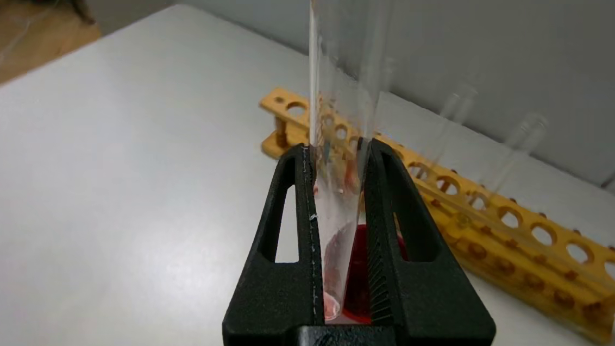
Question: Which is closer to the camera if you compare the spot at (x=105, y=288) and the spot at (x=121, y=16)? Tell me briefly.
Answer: The spot at (x=105, y=288) is closer to the camera.

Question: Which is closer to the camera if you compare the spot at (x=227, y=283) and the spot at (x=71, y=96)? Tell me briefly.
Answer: The spot at (x=227, y=283) is closer to the camera.

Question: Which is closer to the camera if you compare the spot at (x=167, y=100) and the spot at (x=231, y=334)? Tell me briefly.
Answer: The spot at (x=231, y=334) is closer to the camera.

